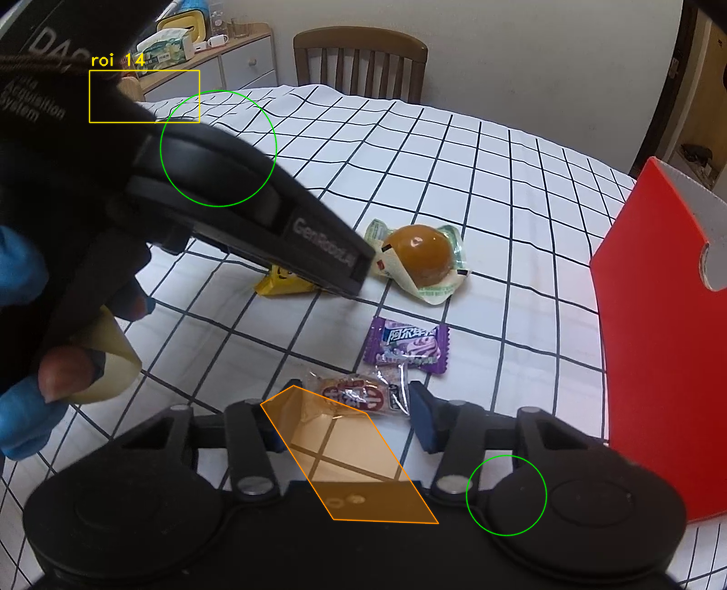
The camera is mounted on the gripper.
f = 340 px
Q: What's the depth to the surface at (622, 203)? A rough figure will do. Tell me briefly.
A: 28cm from the camera.
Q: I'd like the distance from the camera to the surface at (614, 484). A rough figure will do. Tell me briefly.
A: The surface at (614, 484) sits about 5cm away.
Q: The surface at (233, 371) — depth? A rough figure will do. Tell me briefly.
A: Looks like 17cm.
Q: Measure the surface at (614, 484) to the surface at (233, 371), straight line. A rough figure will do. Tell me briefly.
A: ~17cm
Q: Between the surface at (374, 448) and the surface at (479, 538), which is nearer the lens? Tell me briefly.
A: Closer: the surface at (479, 538)
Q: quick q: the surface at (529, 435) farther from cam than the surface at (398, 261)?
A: No
